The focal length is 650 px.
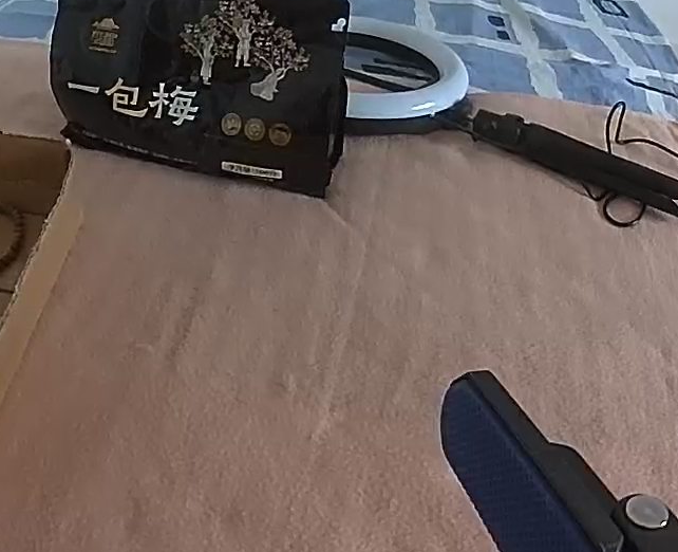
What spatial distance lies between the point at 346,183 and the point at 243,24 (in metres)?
0.15

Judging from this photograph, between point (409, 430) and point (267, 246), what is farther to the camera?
point (267, 246)

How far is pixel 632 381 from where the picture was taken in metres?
0.39

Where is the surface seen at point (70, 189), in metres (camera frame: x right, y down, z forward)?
(-0.167, -0.052, 0.378)

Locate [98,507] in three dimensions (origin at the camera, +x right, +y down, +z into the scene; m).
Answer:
(-0.111, 0.117, 0.291)

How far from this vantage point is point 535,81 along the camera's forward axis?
70.8 centimetres

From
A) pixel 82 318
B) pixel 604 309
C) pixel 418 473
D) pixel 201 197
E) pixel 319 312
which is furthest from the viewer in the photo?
pixel 201 197

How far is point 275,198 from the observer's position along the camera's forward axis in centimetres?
48.4

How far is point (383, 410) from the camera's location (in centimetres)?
36.1

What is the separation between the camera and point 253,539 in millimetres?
295

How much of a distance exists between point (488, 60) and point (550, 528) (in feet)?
2.39

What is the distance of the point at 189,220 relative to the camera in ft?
1.49

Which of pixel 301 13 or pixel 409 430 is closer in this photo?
pixel 409 430

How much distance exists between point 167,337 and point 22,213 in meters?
0.16

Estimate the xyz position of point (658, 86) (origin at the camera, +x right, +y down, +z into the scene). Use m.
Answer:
(0.430, -0.220, 0.751)

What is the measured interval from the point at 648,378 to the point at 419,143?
0.28 metres

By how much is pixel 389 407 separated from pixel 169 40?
0.30 m

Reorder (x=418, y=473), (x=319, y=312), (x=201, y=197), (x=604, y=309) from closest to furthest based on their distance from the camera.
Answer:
(x=418, y=473) < (x=319, y=312) < (x=604, y=309) < (x=201, y=197)

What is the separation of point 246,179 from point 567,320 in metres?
0.26

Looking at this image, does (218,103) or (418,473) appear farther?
(218,103)

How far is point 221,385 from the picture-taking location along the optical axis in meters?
0.36

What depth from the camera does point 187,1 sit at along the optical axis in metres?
0.43

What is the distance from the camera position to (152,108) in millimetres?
470
